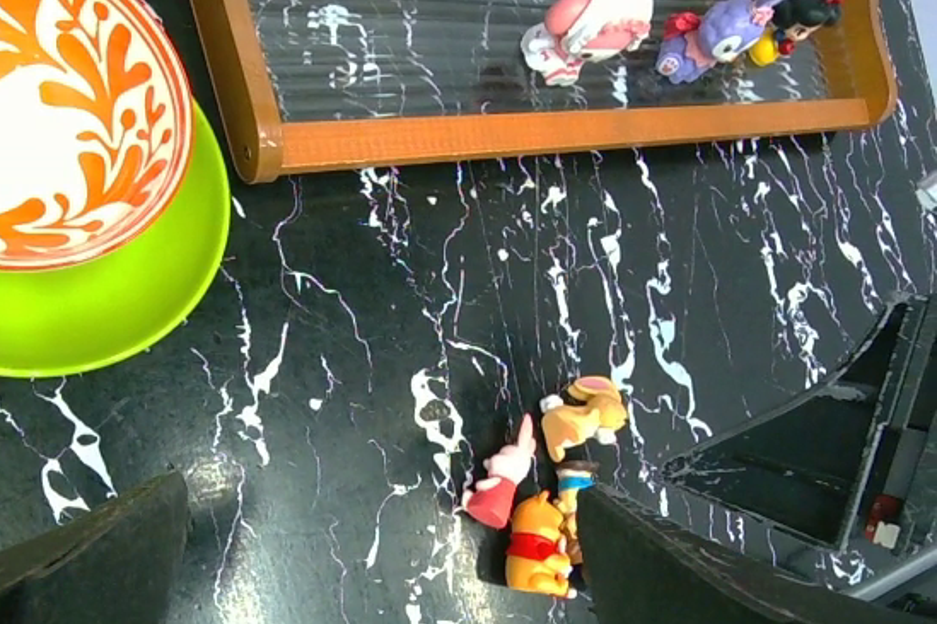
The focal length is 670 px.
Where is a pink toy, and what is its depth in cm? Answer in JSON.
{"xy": [487, 503], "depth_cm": 31.6}
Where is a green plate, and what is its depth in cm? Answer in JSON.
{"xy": [77, 317], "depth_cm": 25.9}
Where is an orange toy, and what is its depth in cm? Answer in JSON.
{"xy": [598, 418], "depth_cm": 34.8}
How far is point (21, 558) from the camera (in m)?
0.09
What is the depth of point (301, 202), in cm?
31.3
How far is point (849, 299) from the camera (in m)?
0.49
